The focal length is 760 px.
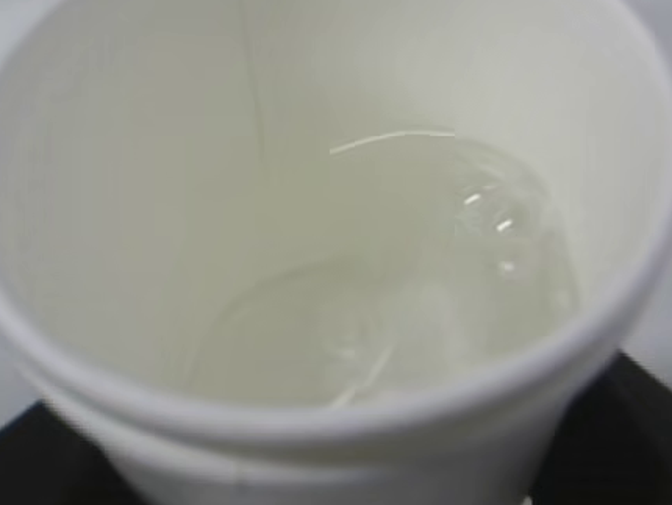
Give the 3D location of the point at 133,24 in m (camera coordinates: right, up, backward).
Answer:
(-0.027, 0.030, -0.101)

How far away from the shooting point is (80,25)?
0.094 meters

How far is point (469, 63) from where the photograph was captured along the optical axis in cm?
10.9

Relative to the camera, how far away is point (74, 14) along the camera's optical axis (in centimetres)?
9.3

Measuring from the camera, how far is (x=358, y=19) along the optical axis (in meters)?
0.111

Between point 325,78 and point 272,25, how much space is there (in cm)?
1.2

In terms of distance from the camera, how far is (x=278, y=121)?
0.408 ft

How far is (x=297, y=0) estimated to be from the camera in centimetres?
10.9

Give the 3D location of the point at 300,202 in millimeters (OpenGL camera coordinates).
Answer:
(-6, 9, -134)

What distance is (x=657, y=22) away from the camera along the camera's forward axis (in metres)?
0.311

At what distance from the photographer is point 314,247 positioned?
0.139 metres

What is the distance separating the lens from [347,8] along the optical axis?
11.0 cm

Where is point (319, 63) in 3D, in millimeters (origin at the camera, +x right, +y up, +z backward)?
(-3, 29, -117)
